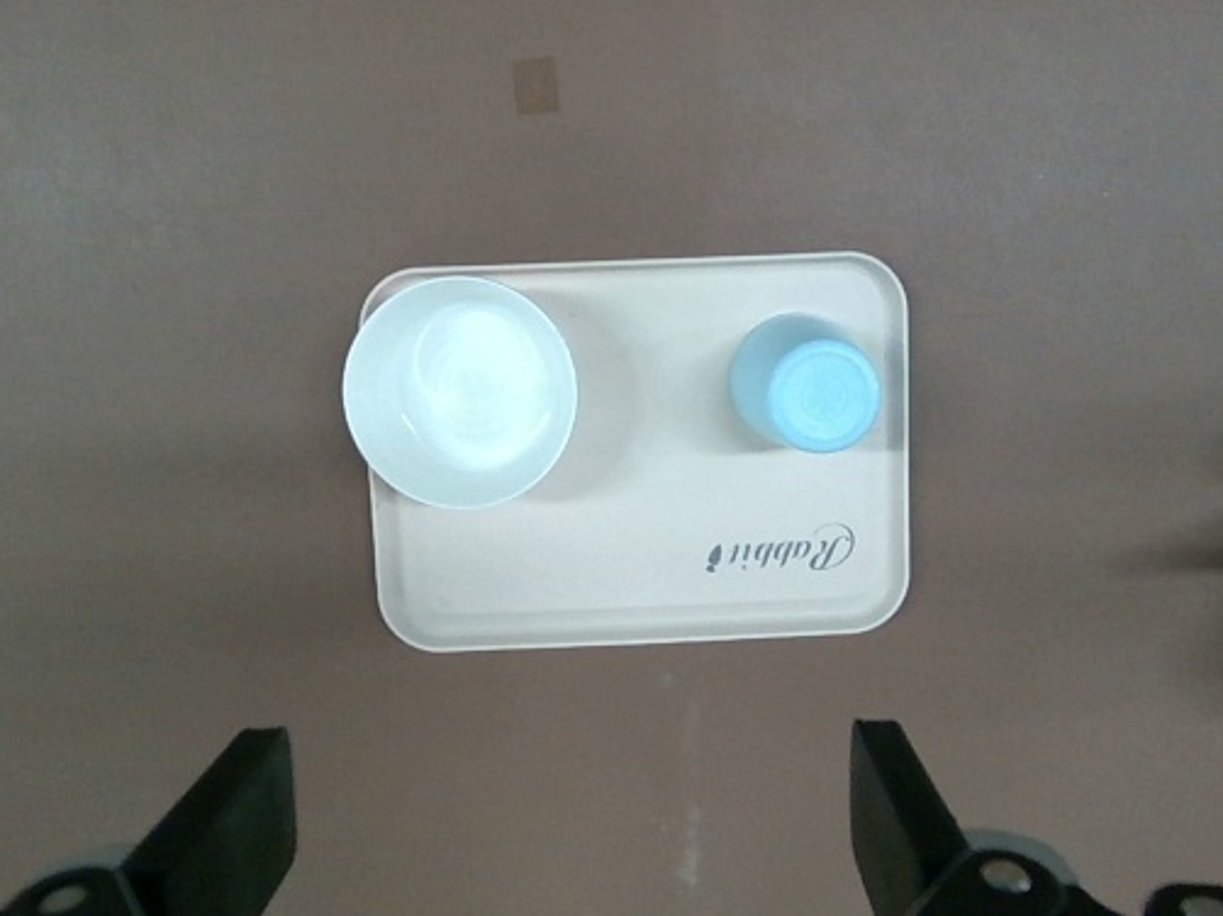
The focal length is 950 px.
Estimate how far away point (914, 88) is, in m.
0.524
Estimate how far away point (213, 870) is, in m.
0.122
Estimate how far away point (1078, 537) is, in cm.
55.4
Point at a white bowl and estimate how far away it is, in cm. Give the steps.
Position in the image: (459, 378)
Opposite edges: (344, 392), (576, 392)
Apparent size = 576 - 344 = 232 px
Real size ≈ 11.6 cm
Distance from the camera = focal length × real size / apparent size = 950 × 11.6 / 232 = 47.5 cm
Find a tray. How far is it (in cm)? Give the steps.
Position in the image: (673, 529)
Opposite edges: (632, 261), (646, 640)
Apparent size = √((646 - 632)² + (640 - 261)²) = 379 px
Real size ≈ 22.0 cm
Distance from the camera = focal length × real size / apparent size = 950 × 22.0 / 379 = 55.1 cm
